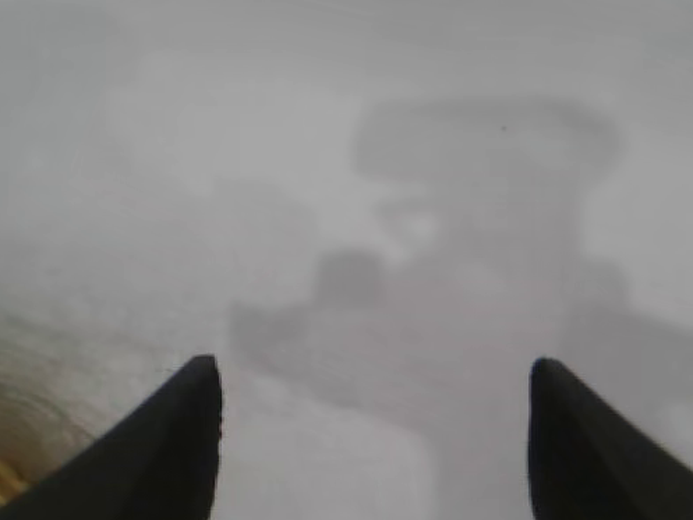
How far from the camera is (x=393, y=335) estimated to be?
0.886 feet

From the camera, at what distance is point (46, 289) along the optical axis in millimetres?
299

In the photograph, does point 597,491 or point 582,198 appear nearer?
point 597,491

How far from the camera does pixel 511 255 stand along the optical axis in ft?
0.857

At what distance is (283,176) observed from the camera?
279 millimetres

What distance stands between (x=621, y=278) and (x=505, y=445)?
0.241 ft

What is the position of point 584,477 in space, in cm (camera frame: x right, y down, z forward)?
(3.2, 2.9, 9.6)

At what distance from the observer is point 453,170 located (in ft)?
0.871

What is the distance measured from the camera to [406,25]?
0.269 meters

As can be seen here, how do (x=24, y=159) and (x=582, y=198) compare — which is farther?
(x=24, y=159)

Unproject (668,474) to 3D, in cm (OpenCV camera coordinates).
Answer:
(3.8, 2.5, 8.5)

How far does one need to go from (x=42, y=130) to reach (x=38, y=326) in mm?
80

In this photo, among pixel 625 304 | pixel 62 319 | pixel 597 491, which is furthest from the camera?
pixel 62 319

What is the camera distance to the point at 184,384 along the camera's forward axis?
0.360 feet

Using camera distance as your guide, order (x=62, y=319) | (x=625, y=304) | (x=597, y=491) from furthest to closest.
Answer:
1. (x=62, y=319)
2. (x=625, y=304)
3. (x=597, y=491)

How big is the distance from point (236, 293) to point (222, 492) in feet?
0.250

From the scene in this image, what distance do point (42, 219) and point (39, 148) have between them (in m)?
0.029

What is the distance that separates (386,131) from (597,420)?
188mm

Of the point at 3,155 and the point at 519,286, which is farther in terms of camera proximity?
the point at 3,155

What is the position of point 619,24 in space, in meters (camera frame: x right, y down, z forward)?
(0.099, -0.086, 0.253)

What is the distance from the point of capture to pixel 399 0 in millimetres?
270

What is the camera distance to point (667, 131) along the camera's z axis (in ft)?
0.820

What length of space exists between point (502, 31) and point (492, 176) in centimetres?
5.5
